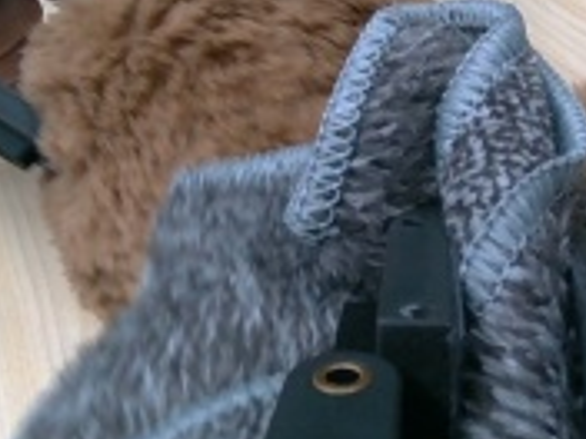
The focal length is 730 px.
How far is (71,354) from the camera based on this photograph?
28.7cm

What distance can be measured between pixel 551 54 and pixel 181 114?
19.2 cm

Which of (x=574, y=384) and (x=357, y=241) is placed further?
(x=357, y=241)

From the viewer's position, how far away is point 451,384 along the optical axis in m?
0.07

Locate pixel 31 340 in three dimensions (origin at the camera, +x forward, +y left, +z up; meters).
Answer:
(0.297, 0.097, -0.046)

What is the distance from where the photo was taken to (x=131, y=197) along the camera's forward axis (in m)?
0.19

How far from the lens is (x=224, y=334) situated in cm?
10.2

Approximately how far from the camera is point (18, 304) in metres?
0.31

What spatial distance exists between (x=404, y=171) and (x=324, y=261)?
0.02m

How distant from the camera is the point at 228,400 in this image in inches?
3.63

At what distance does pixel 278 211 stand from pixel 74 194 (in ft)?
0.30

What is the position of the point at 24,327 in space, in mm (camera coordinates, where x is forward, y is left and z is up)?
(303, 101, -42)

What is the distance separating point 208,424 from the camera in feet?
0.29

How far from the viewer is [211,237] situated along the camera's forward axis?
0.405 feet

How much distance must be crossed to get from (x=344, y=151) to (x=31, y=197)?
27.9 cm

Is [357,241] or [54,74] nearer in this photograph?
[357,241]

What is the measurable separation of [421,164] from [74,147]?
0.12 metres

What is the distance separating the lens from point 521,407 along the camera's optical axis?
0.07 metres

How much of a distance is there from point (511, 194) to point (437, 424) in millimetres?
32

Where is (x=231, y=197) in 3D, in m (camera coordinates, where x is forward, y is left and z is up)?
(0.131, 0.010, 0.004)

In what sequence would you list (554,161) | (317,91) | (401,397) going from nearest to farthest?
1. (401,397)
2. (554,161)
3. (317,91)

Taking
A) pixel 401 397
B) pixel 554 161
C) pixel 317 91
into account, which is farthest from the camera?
pixel 317 91

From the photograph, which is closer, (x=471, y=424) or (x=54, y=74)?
(x=471, y=424)
